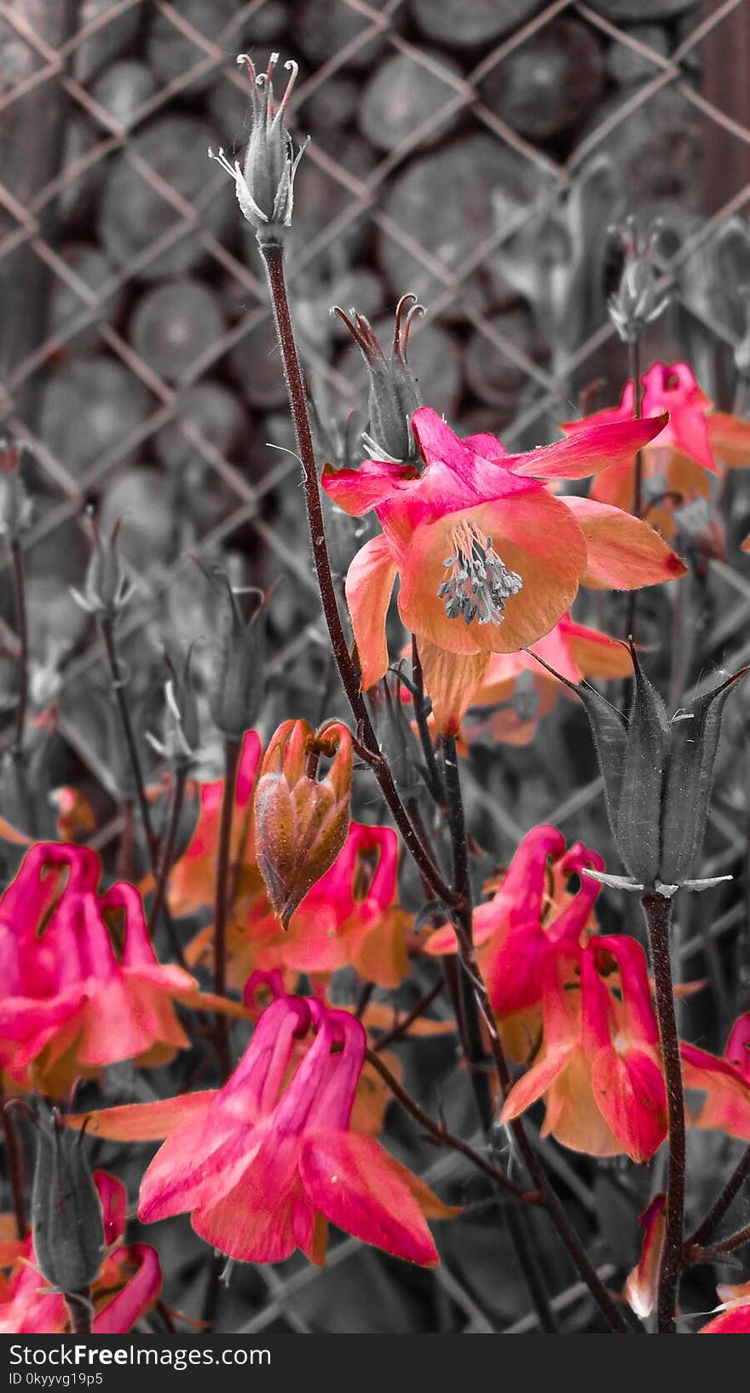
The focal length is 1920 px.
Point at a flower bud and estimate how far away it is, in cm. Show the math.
Pixel: (301, 810)
Edge pixels: (284, 927), (327, 722)
Apparent size = sqrt((327 - 284)**2 + (927 - 722)**2) = 209 px
True size ~ 2.2 cm
Distance = focal length * true size / apparent size = 1920 * 2.2 / 209 = 20.2 cm
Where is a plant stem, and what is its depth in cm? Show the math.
Pixel: (325, 566)
Edge pixels: (265, 243), (437, 894)
Apparent size = sqrt((437 - 265)**2 + (894 - 243)**2) = 673 px
True size ~ 7.2 cm
Distance = focal length * true size / apparent size = 1920 * 7.2 / 673 = 20.5 cm
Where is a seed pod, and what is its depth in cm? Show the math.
Pixel: (642, 780)
Edge pixels: (633, 650), (639, 878)
Apparent size = sqrt((639 - 633)**2 + (878 - 650)**2) = 228 px
True size ~ 2.3 cm
Distance = focal length * true size / apparent size = 1920 * 2.3 / 228 = 19.4 cm
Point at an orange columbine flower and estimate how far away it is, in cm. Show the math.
Pixel: (487, 549)
Edge pixels: (351, 604), (662, 424)
Apparent size = sqrt((662 - 351)**2 + (604 - 424)**2) = 359 px
True size ~ 3.9 cm
Distance = focal length * true size / apparent size = 1920 * 3.9 / 359 = 20.9 cm
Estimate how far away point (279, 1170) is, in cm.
21.8
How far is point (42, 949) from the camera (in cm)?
26.8
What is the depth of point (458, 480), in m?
0.199
